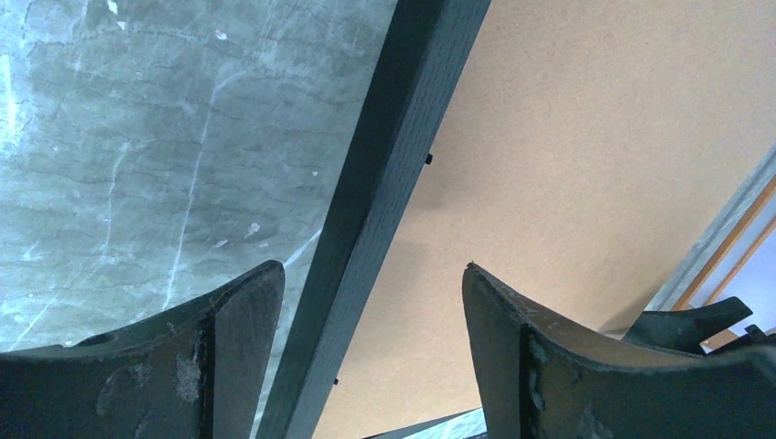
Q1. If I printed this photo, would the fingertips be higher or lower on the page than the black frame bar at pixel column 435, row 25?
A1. The fingertips are lower in the photo.

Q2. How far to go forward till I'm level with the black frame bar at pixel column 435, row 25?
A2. Close to 5.4 cm.

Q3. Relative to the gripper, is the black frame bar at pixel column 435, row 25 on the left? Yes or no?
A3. No.

